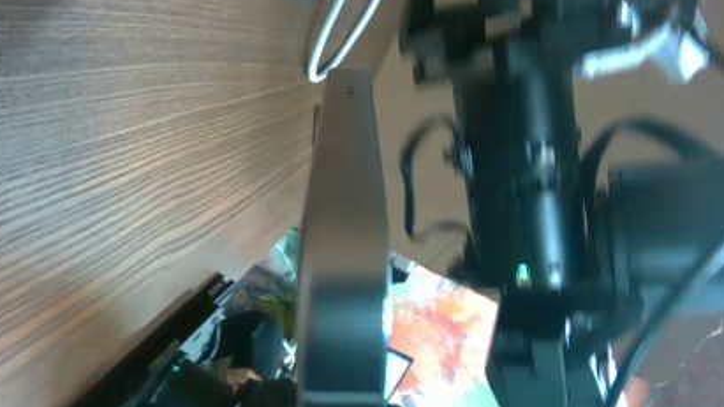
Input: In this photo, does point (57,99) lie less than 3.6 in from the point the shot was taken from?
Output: no
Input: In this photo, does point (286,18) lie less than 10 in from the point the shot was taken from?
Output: no
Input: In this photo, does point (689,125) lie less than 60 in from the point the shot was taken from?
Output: yes
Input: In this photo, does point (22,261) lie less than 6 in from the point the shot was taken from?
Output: no
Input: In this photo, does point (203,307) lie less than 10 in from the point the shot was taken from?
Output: no
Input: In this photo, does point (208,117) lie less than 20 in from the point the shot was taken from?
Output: yes
